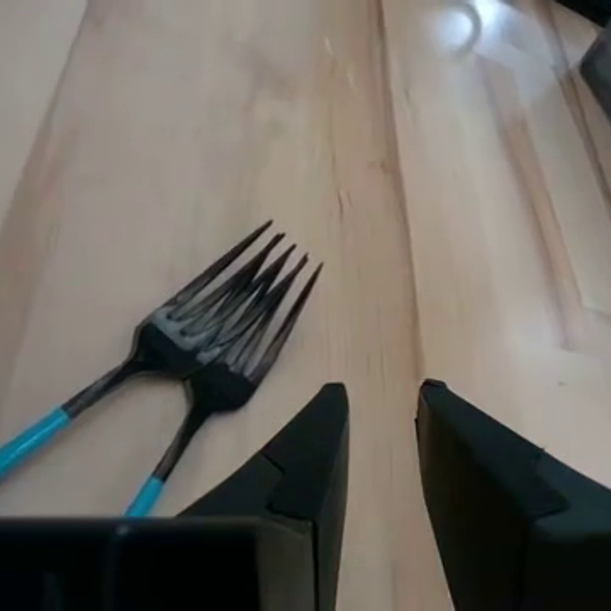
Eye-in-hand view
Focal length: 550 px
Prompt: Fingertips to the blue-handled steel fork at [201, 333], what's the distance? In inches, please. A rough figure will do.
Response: 3 inches

